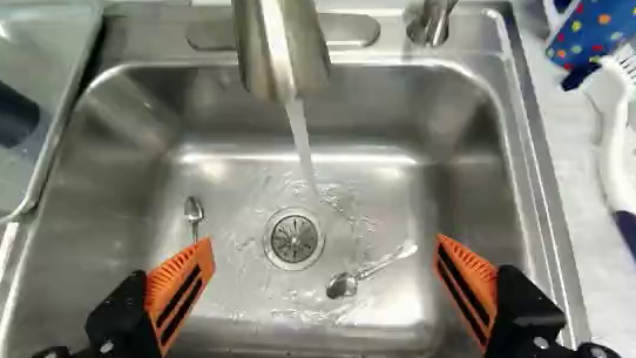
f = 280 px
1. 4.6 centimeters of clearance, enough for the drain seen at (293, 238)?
nope
